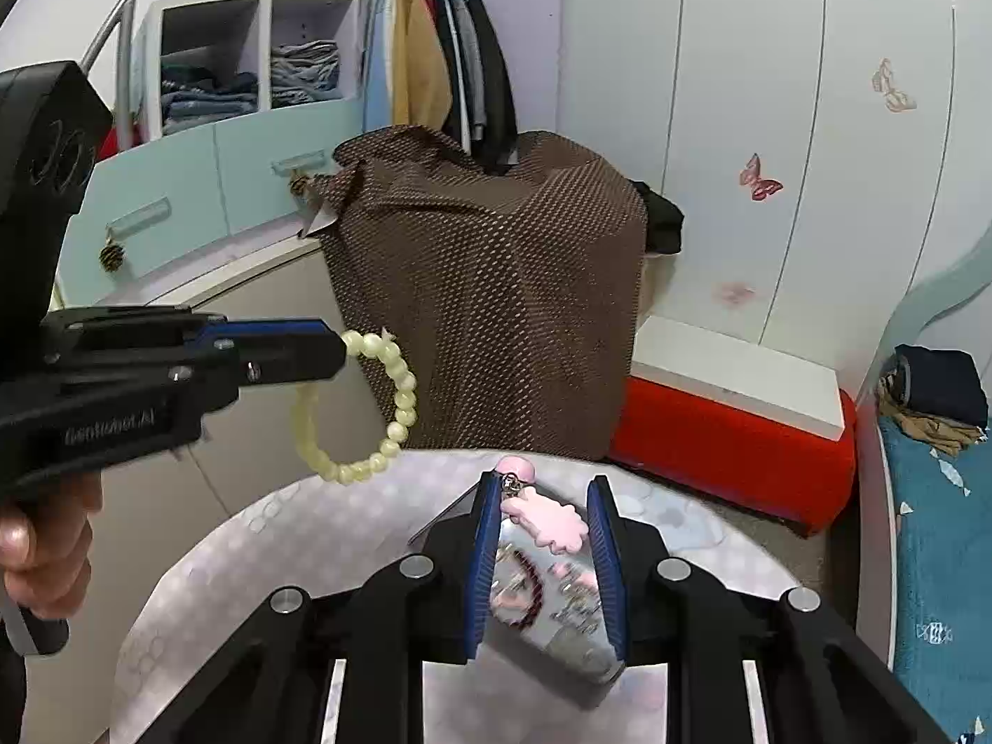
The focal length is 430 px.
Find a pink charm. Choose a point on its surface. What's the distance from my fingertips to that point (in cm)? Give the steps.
Where the fingertips would meet: at (545, 499), depth ≈ 12.9 cm
Pink charm: at (556, 525), depth ≈ 11.7 cm
Ahead = object depth - fingertip depth = 11.7 - 12.9 = -1.2 cm
Right of the fingertips ≈ 0.3 cm
Down from the fingertips ≈ 0.4 cm
Total distance = √(ahead² + right² + down²) = √((-1.2)² + 0.3² + 0.4²) = 1.3 cm
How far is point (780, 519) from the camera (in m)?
1.122
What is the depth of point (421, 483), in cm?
36.2
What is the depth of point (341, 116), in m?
0.761
